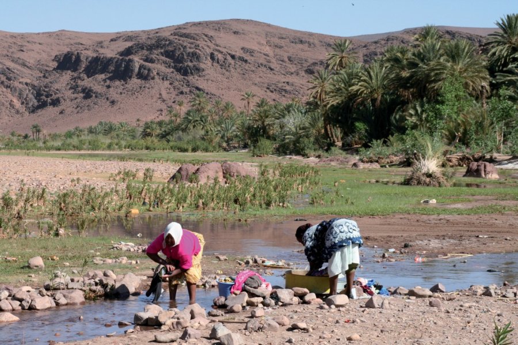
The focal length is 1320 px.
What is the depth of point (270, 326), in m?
13.50
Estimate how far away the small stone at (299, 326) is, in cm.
1339.8
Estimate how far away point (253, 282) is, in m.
17.32
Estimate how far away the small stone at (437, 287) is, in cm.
1757.2
